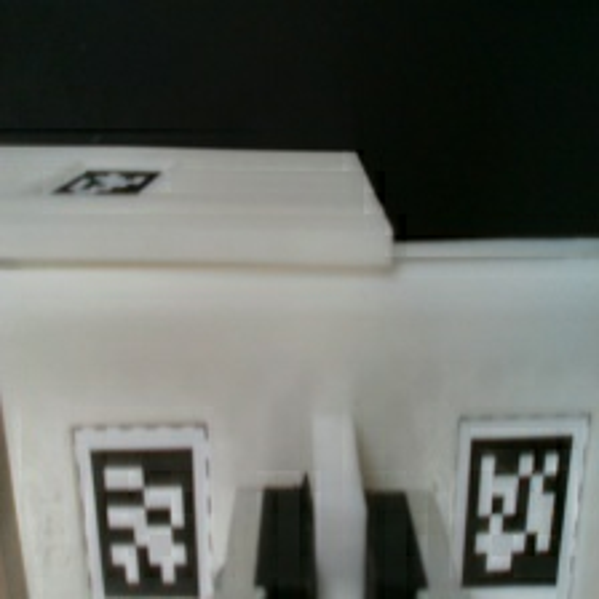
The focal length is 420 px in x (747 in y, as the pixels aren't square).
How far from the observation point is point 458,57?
0.123 meters

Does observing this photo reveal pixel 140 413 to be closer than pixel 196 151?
Yes

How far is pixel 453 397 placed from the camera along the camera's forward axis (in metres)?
0.108

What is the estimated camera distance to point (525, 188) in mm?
129

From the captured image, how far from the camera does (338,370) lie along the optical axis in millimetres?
106

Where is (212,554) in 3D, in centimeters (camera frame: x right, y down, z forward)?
(-2.5, 3.9, 11.4)

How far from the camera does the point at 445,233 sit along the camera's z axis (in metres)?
0.132

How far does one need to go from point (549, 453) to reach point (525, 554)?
18mm

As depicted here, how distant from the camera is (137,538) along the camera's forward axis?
0.371ft

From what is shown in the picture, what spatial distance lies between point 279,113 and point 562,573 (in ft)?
0.359

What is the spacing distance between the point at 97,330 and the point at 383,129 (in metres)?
0.084

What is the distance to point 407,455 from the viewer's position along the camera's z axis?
0.111 metres

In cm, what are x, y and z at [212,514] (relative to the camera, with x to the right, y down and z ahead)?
(-2.4, 3.3, 11.2)

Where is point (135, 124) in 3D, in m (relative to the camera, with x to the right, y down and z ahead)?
(-0.051, -0.029, 0.127)

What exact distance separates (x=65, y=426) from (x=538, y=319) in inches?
4.68

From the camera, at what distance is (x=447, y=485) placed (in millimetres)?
113

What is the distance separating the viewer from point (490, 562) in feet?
0.386

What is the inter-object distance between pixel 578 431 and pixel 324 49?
0.296 feet

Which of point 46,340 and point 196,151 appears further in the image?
point 196,151

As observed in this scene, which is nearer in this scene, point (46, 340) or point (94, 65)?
point (46, 340)

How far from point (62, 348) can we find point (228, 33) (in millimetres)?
65
